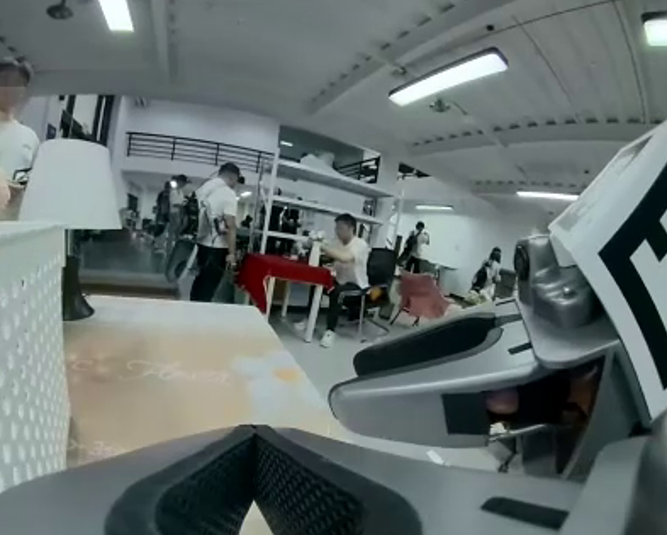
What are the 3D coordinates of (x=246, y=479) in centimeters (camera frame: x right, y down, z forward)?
(-2.9, 8.5, 7.8)

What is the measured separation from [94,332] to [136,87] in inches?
140.00

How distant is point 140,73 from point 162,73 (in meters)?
0.28

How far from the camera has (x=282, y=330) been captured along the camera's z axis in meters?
2.67

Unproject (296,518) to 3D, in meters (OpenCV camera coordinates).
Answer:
(-0.006, 0.083, 0.063)

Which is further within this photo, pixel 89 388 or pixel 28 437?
pixel 89 388

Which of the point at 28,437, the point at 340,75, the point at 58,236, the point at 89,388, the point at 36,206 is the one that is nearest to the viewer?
the point at 28,437

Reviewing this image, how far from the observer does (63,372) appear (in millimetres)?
138

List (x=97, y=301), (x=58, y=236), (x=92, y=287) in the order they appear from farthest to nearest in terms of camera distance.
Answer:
(x=92, y=287), (x=97, y=301), (x=58, y=236)

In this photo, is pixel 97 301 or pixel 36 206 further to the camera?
pixel 97 301

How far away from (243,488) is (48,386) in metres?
0.17

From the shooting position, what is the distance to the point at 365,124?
380.0 centimetres

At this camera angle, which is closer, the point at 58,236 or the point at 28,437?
the point at 28,437

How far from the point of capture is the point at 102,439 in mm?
147

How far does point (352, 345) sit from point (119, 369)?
264.4 centimetres

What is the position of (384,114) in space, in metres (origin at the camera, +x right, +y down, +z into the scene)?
(0.773, -2.061, 3.423)

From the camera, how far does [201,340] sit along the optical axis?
1.395ft

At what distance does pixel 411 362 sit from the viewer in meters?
0.18

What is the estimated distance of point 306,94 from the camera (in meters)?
3.11

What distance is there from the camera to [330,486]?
0.06 m

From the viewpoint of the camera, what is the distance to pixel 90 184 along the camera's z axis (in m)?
0.32

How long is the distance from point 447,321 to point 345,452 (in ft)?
0.40

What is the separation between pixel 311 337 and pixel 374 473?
254.6 cm
